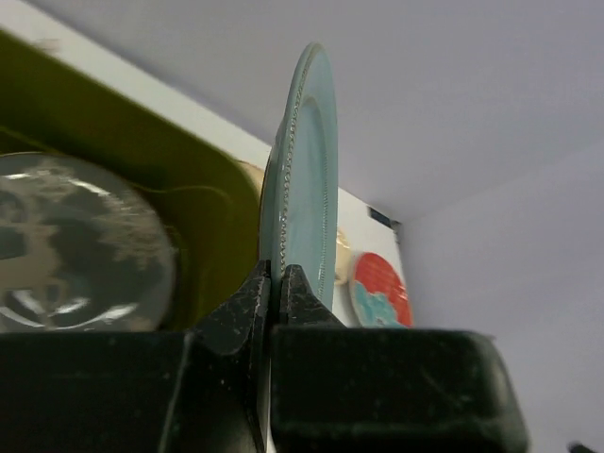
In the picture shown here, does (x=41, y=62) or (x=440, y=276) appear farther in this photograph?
(x=440, y=276)

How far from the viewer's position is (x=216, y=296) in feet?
1.315

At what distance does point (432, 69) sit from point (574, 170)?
44.3cm

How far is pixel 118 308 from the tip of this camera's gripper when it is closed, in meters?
0.269

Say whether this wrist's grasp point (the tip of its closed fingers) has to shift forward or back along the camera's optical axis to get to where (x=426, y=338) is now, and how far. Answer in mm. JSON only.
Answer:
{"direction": "back", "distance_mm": 116}

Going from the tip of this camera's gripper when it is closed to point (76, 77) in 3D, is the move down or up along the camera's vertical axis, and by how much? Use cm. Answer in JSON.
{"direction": "up", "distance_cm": 14.5}

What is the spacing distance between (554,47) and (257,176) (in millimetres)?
520

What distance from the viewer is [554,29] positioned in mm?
554

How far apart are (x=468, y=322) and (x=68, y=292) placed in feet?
2.677

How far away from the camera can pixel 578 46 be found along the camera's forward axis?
1.907 feet

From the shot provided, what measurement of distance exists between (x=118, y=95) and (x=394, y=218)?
83.1 cm

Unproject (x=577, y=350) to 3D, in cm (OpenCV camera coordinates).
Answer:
(53.8, 23.0, 69.9)

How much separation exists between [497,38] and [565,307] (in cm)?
53.2

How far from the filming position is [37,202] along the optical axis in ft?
1.123

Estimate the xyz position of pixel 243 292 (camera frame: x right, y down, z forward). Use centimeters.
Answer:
(-1.5, 1.8, 10.8)

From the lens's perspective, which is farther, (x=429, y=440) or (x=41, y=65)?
(x=41, y=65)

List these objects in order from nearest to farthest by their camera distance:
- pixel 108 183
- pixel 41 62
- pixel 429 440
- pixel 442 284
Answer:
pixel 429 440 → pixel 41 62 → pixel 108 183 → pixel 442 284

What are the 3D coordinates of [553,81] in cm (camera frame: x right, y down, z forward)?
(45.0, -25.8, 63.7)

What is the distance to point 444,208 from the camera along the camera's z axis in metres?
0.987

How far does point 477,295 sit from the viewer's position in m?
0.858

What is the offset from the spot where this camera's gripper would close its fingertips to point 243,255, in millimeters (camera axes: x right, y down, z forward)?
(-48, 10, 242)

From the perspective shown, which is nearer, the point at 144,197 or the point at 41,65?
the point at 41,65

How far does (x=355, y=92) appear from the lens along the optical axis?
64.3cm

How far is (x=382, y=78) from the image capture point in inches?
24.41

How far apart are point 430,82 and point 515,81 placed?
0.491ft

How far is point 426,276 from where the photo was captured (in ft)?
3.169

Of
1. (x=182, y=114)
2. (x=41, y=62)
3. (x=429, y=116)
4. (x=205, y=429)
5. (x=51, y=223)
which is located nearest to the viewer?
(x=205, y=429)
